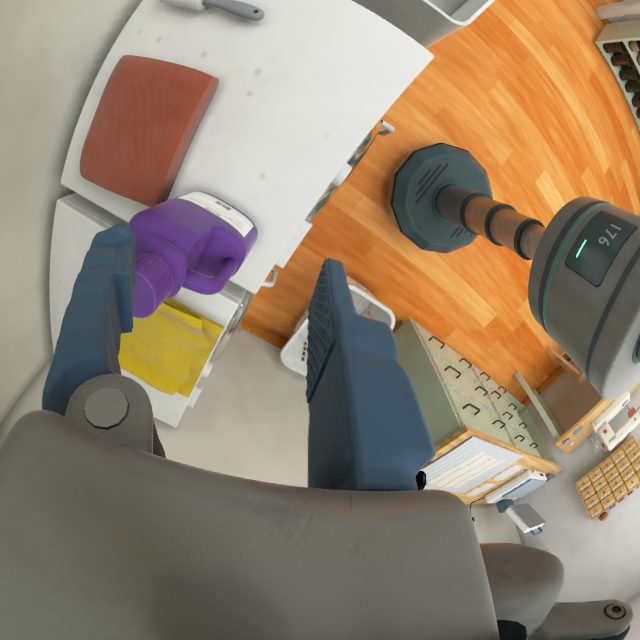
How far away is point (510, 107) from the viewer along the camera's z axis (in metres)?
0.890

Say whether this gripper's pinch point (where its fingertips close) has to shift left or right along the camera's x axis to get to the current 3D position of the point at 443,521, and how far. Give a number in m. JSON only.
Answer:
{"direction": "right", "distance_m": 0.022}

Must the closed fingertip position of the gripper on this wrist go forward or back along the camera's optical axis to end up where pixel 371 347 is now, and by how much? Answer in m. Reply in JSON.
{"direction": "back", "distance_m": 0.065}

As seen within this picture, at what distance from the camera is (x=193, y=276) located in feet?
0.972

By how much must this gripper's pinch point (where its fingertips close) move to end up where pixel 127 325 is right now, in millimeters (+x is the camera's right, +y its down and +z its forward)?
(-73, 21, -55)

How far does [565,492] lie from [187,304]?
291.2cm

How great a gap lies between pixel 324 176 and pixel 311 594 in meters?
0.496

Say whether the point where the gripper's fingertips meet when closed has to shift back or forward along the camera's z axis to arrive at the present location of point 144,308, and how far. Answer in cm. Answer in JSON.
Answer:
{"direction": "forward", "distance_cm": 9.4}

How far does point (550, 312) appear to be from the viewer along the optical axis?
0.395 meters

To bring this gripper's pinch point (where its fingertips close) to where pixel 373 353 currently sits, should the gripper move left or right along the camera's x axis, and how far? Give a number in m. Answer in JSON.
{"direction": "right", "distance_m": 0.018}

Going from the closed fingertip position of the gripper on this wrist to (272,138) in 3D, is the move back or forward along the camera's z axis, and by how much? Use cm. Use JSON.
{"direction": "forward", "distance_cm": 24.5}

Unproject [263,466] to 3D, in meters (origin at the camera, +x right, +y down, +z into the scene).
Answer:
(-0.226, 0.586, 0.974)

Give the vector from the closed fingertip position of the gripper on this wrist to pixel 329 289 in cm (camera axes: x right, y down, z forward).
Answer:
(0.6, 0.7, -3.7)

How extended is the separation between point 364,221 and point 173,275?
46.38 inches

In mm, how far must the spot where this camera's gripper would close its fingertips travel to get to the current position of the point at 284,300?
1403

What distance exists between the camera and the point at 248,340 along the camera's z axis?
58.87 inches

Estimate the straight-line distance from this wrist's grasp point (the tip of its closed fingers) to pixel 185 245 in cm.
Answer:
21.6

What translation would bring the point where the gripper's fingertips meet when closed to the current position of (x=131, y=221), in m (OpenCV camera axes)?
(-0.229, -0.102, 0.123)

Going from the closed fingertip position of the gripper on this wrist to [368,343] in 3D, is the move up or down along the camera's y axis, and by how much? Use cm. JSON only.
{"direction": "down", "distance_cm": 2.6}

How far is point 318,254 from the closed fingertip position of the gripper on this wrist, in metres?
1.282
